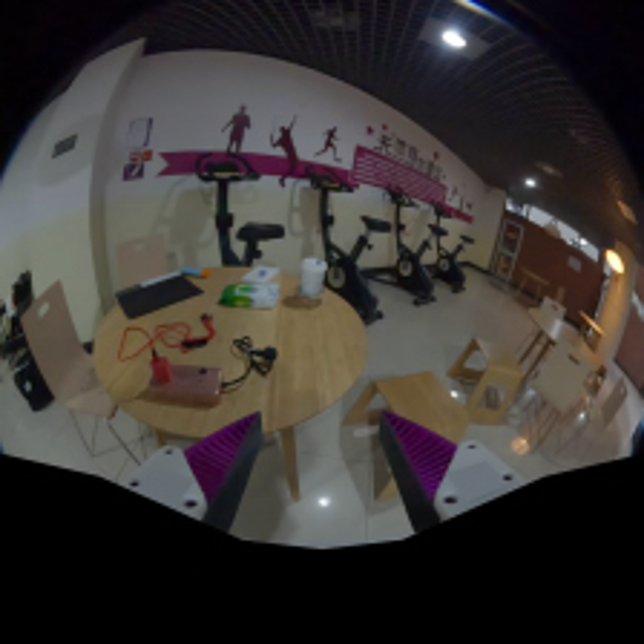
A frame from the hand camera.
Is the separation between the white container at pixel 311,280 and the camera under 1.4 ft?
no
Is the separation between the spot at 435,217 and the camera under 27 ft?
yes
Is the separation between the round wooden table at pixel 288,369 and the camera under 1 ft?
no
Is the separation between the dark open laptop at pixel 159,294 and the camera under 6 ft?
yes
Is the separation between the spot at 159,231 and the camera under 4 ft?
no
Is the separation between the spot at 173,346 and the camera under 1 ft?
no
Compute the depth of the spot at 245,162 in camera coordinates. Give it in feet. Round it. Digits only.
6
